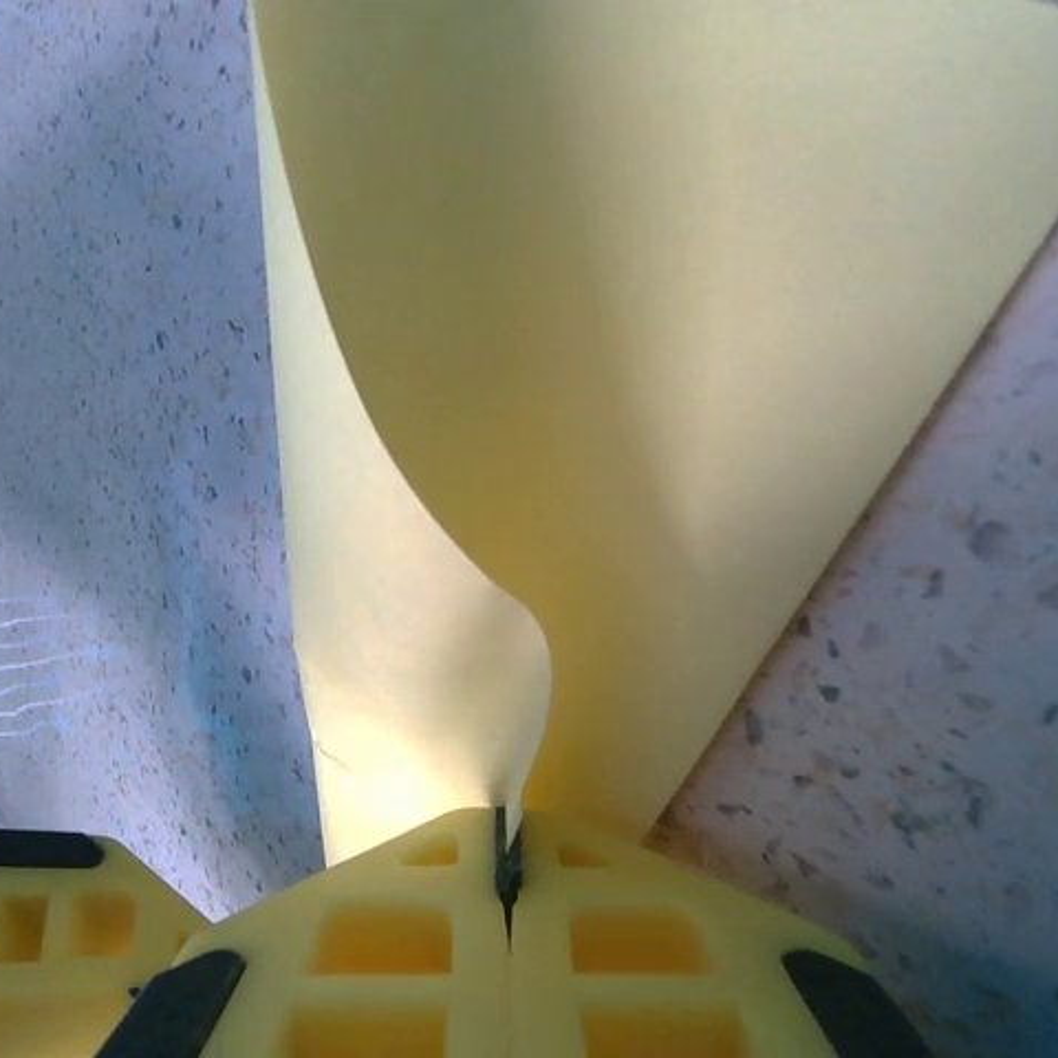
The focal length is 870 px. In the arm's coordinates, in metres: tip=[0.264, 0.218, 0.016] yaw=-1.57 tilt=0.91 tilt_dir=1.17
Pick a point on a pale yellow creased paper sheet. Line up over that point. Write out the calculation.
Pale yellow creased paper sheet: at (635, 276)
Where the gripper would land: (577, 830)
Error right in the image ≈ 0.013 m
Error up in the image ≈ 0.060 m
Image right, in the arm's axes = (cos(yaw), sin(yaw)) = (cos(-1.57), sin(-1.57)) = (0.001, -1.000)
Image up, in the arm's axes = (-sin(yaw), cos(yaw)) = (1.000, 0.001)
Move = error right · image right + error up · image up = 0.013 · (0.001, -1.000) + 0.060 · (1.000, 0.001) = (0.060, -0.013) m
Target = tip + move = (0.264, 0.218) + (0.060, -0.013) = (0.324, 0.205) m
Distance to move = √(0.060² + (-0.013)²) = 0.061 m
Lined up to begin with (within 0.02 m)? 0.061 ≥ 0.02, so no
